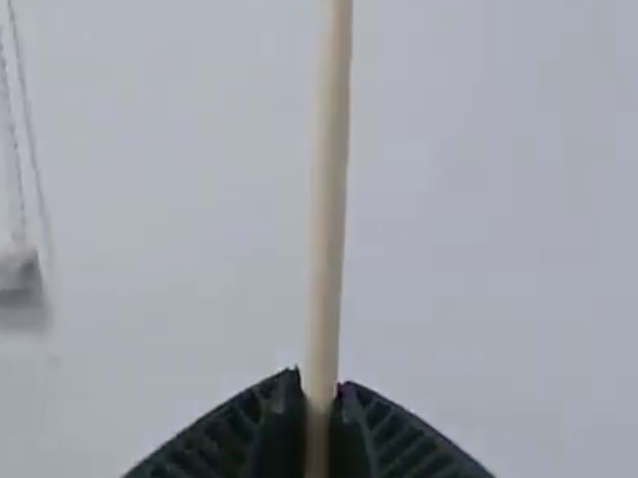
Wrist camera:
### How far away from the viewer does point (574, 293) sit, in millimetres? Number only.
368

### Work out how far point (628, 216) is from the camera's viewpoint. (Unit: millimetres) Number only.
351

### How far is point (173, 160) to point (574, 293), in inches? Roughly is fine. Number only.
10

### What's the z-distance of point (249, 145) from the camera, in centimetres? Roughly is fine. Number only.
45

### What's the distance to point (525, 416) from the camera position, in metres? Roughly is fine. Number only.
0.39

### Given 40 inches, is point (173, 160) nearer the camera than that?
yes

